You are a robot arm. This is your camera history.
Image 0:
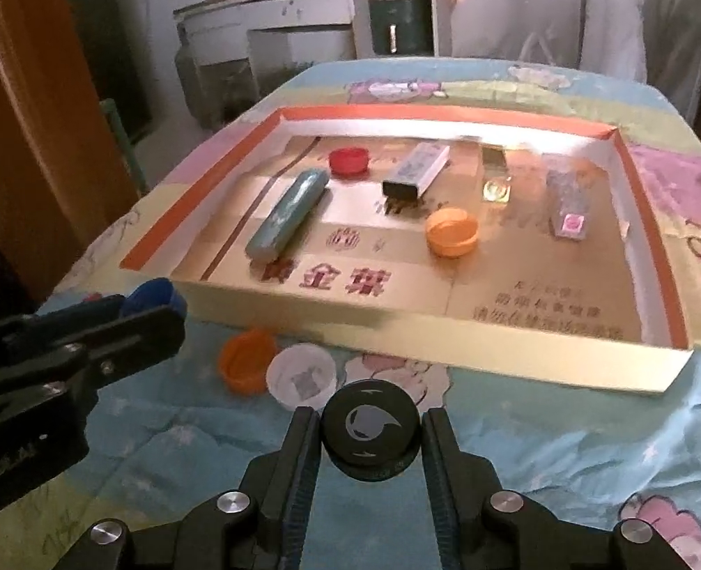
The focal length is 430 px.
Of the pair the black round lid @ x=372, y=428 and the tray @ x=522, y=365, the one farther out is the tray.
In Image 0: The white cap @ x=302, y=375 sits 0.184 m from the camera.
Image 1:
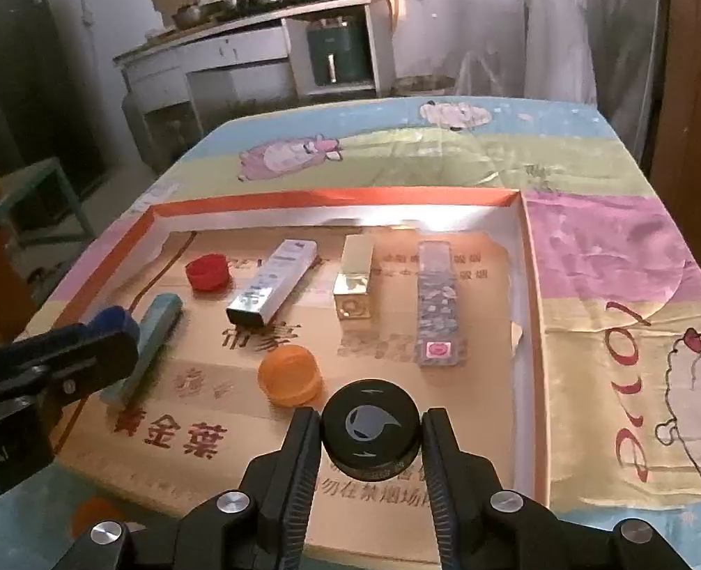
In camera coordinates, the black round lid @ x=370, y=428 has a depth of 0.115 m.
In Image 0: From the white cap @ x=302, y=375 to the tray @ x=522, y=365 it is 0.095 m.
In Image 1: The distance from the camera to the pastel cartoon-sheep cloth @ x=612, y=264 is 0.244 m.
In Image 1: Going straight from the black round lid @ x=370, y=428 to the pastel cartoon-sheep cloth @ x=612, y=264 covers 0.216 m.
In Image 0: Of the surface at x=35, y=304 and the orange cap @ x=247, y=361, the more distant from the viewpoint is the surface at x=35, y=304.
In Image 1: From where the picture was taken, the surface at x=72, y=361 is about 0.128 m away.
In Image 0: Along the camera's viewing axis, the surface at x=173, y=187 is 0.357 m out.
